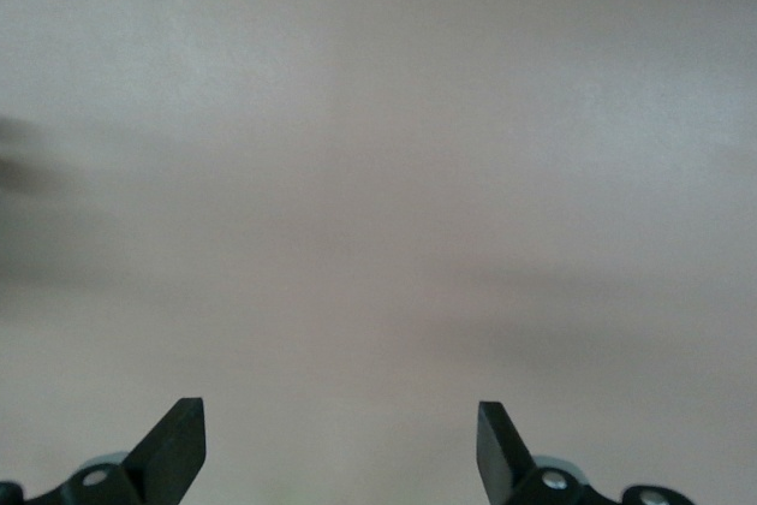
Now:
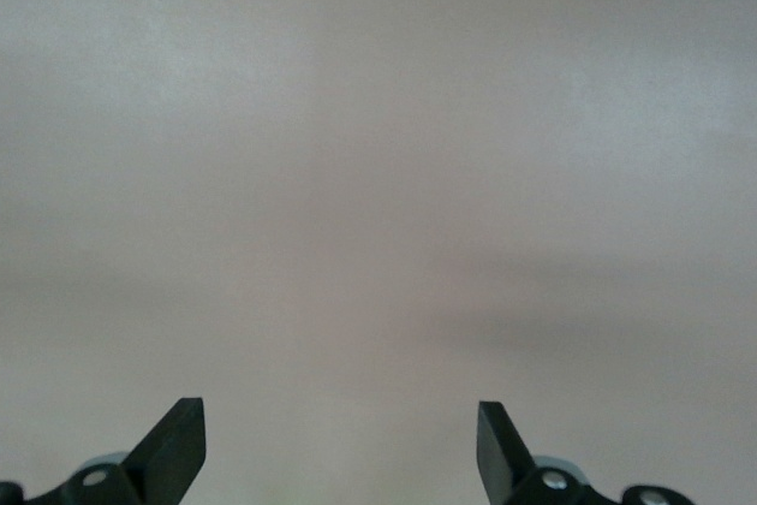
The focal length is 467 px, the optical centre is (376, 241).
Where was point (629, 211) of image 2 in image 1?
[638, 220]
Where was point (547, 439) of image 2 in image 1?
[548, 442]
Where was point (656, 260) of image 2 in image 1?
[663, 269]
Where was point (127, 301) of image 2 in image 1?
[140, 296]
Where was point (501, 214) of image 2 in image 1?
[512, 220]
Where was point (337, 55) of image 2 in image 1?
[356, 60]
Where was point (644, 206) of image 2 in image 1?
[653, 216]
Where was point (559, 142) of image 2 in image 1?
[571, 151]
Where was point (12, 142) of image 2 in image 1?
[32, 135]
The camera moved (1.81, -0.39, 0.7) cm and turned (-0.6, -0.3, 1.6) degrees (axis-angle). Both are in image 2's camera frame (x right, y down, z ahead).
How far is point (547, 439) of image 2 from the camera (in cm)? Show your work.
Same point in image 1: (548, 442)
Lens distortion: small
Without the rotation = (548, 442) rotated by (0.6, 0.3, -1.6) degrees = (555, 432)
Shift in x = 555 - 547 = 8 px, too small to triangulate
Estimated depth ≈ 63.9 cm
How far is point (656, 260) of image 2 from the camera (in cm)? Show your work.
Same point in image 1: (663, 269)
Lens distortion: small
Without the rotation = (663, 269) rotated by (0.6, 0.3, -1.6) degrees = (667, 256)
Shift in x = 667 - 656 = 11 px
Pixels from centre = 667 - 376 = 291 px
Depth = (focal length × move right - pixels from centre × move ahead) / shift = (467 × 1.81 - 291 × 0.7) / 11 = (845.27 - 203.7) / 11 = 641.57 / 11 = 58.3 cm
